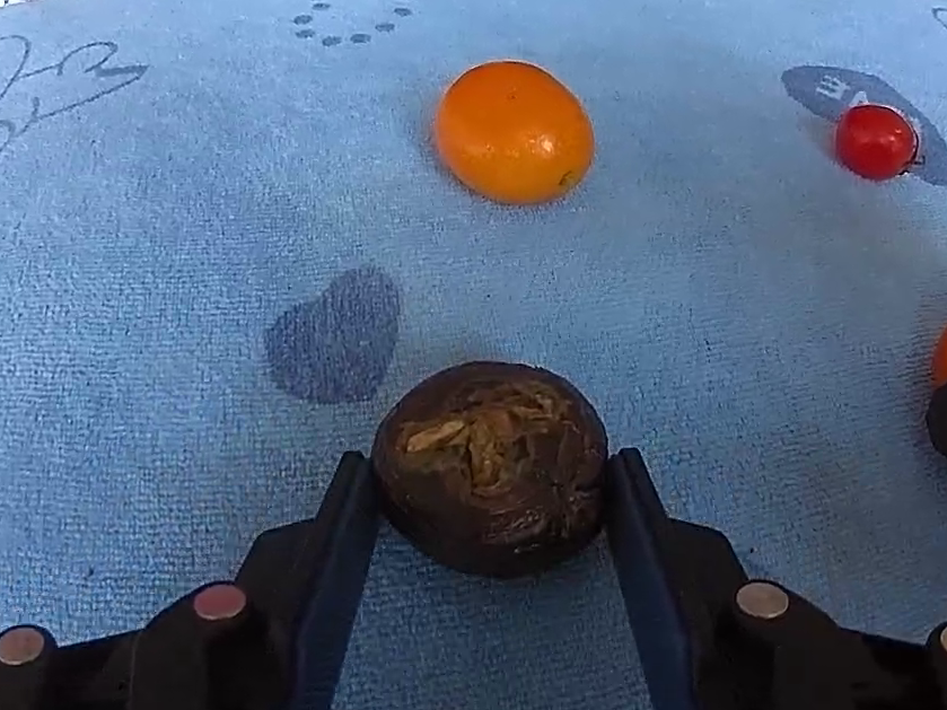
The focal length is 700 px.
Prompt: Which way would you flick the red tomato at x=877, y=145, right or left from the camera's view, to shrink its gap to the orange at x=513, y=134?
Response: Left

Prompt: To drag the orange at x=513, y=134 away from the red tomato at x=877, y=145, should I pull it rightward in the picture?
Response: No

